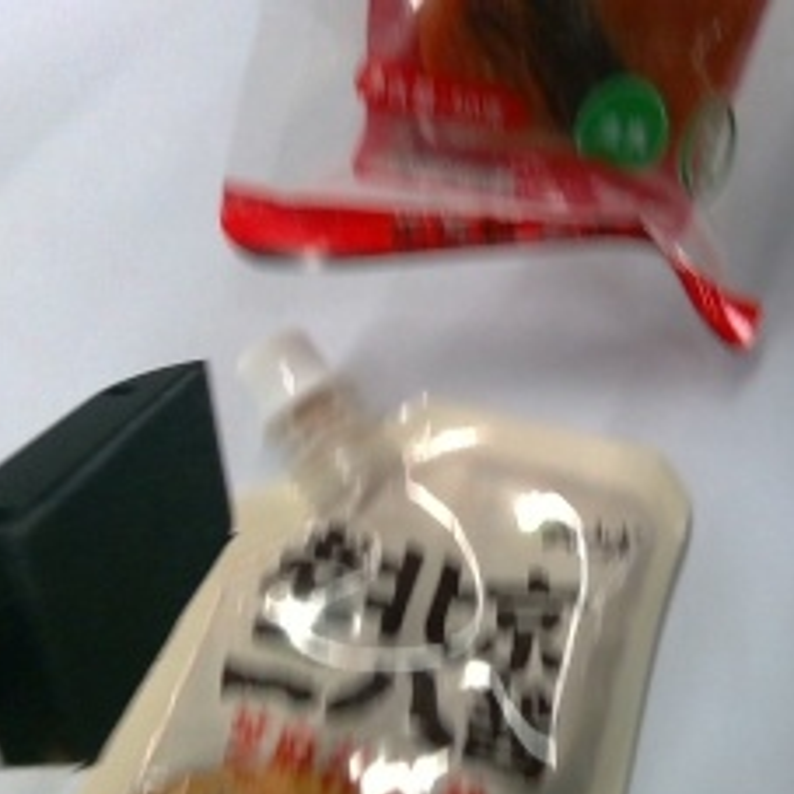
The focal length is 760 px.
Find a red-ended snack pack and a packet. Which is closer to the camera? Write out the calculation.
Red-ended snack pack: pixel (459, 124), depth ≈ 15.0 cm
Packet: pixel (414, 683), depth ≈ 13.0 cm
Depths: 13.0 < 15.0
Closer: packet
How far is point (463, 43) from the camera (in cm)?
14.6
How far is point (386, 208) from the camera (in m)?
0.153
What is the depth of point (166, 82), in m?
0.240
